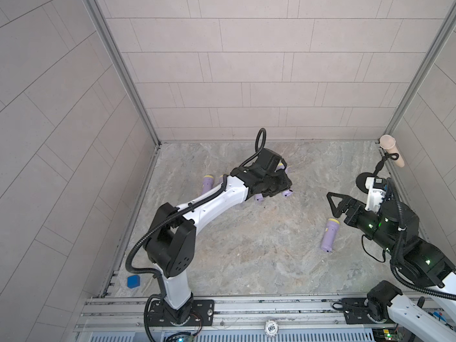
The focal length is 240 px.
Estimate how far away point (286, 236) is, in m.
0.898
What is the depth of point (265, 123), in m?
1.168
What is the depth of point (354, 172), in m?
1.091
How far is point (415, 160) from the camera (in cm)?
101.8
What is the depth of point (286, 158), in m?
1.150
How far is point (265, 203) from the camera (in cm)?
98.7
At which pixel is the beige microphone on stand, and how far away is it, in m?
(387, 142), 0.823 m
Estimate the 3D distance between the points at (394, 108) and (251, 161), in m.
0.707
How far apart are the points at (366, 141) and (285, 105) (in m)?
0.470
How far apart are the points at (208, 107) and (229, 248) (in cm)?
62.5
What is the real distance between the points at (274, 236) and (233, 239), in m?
0.155
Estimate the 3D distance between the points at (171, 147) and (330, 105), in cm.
79.2
